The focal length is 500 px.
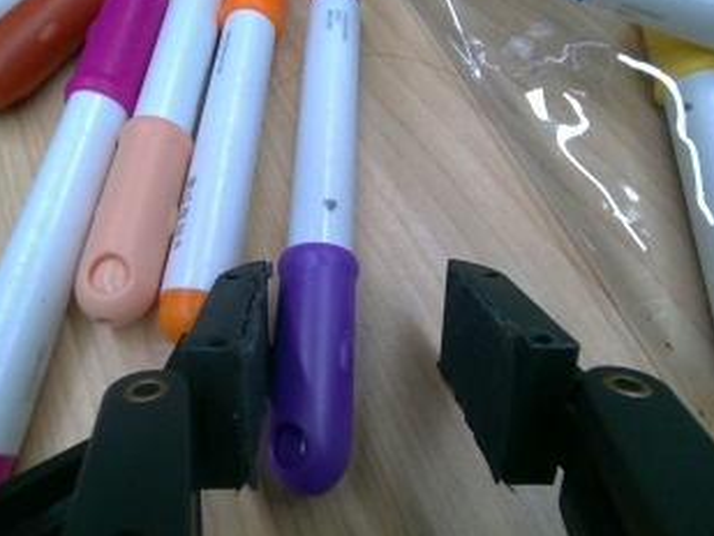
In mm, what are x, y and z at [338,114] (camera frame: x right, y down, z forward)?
(-5, -38, 123)

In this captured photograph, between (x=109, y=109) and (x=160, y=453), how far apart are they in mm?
92

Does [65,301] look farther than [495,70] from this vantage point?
No

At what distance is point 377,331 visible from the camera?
11.5 centimetres

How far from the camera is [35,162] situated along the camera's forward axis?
0.12 metres

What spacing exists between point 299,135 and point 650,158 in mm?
98

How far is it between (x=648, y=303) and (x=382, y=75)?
0.09m

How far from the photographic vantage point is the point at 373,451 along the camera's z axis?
0.10m

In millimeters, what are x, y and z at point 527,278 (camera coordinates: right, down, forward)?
(41, 2, 125)

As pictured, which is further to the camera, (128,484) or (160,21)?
(160,21)

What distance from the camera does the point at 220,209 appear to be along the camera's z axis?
4.20 inches

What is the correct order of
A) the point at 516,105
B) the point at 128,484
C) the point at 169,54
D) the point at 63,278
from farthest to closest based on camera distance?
the point at 516,105, the point at 169,54, the point at 63,278, the point at 128,484

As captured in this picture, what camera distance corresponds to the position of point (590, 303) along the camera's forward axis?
12.4 centimetres

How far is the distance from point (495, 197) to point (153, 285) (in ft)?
0.29

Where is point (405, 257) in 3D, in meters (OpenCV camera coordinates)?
(0.011, -0.003, 0.123)

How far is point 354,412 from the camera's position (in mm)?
107

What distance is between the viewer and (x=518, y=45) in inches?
6.22

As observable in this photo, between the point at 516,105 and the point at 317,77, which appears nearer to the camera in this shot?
the point at 317,77

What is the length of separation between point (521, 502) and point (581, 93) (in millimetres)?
114

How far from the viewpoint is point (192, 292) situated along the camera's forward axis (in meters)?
0.10

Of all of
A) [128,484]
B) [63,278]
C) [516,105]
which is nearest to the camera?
[128,484]

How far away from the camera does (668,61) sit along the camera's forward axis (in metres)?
0.15

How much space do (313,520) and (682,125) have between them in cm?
13.4
